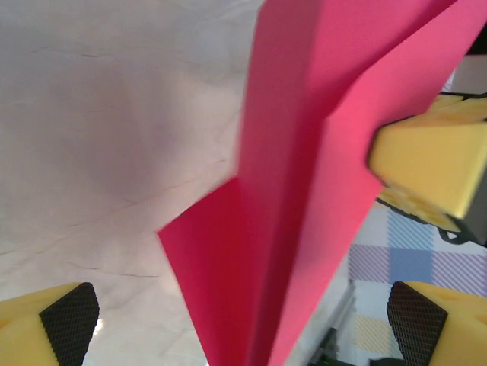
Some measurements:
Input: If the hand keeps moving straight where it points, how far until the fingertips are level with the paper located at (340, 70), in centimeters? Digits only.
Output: 3.0
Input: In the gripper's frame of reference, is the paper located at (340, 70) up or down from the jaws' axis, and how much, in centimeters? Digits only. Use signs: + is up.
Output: 6.3
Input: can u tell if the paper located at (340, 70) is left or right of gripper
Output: right
